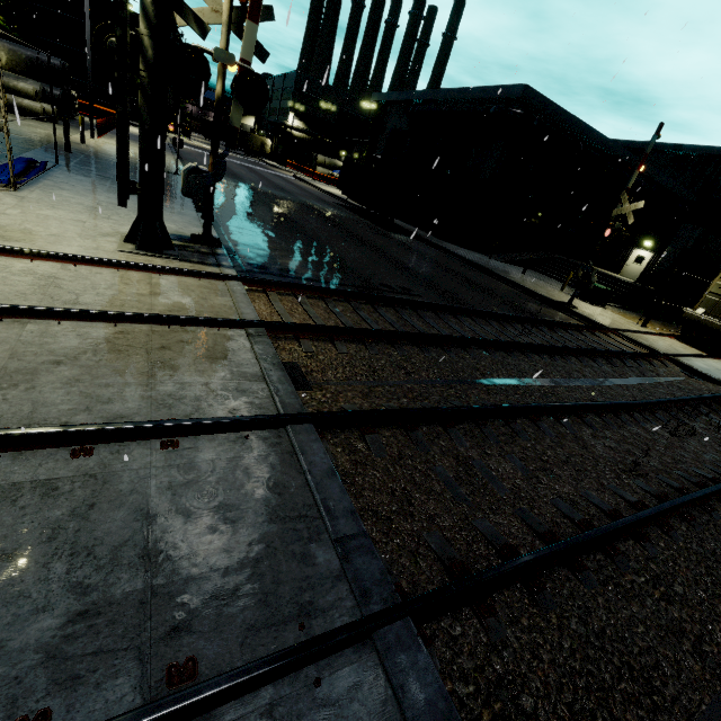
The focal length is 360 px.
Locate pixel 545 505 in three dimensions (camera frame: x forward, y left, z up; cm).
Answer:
(425, -218, -171)

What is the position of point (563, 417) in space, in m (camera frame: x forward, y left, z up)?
(6.36, -3.59, -1.00)

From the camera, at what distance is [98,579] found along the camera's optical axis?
7.27 feet

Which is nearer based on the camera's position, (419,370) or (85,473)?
(85,473)

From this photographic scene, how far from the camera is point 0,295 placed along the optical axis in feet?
14.9

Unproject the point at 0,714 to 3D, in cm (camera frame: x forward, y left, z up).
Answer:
(165, 165, -162)

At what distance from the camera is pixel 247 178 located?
29.4 m

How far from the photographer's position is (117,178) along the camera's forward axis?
20.9 feet

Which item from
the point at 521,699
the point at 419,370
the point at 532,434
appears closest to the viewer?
the point at 521,699

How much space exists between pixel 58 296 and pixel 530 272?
28.4 metres

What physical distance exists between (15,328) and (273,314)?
3.60 meters

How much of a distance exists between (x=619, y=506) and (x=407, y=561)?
3359mm

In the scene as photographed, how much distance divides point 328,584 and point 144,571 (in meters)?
1.22

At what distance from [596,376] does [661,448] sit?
3.33 m

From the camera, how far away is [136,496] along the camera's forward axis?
2.75 meters

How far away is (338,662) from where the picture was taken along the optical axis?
7.20ft

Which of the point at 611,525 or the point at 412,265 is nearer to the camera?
the point at 611,525

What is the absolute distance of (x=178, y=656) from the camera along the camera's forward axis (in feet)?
6.59

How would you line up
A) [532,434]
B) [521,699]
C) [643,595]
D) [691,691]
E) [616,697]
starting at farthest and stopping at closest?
[532,434], [643,595], [691,691], [616,697], [521,699]

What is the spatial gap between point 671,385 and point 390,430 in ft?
36.4

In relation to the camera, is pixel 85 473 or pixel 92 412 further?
pixel 92 412

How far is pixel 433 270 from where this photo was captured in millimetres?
16719

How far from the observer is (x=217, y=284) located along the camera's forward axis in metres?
6.95
